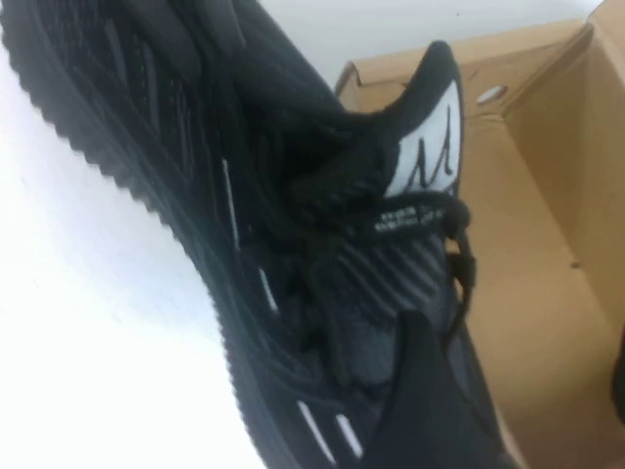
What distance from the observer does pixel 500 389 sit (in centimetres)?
46.1

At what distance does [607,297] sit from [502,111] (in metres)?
0.186

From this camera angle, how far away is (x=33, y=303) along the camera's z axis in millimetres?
418

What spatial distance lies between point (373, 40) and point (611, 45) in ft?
0.675

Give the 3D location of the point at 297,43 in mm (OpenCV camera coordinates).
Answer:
(-6, -180, 538)

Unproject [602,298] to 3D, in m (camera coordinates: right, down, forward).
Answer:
(0.253, 0.049, 0.504)

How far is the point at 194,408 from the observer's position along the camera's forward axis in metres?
0.417

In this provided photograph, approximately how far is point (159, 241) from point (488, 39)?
27.9 cm

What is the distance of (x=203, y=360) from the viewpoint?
42.9 centimetres

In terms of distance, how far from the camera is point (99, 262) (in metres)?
0.437

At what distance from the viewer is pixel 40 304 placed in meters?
0.419

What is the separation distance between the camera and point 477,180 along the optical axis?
1.711ft

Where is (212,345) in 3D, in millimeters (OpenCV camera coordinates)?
(-68, 77, 434)

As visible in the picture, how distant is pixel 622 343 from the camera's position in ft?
1.608

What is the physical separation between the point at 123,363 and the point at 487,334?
28.1 cm

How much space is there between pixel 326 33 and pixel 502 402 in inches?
13.97

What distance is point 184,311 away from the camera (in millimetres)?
438

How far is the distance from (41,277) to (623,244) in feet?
1.458
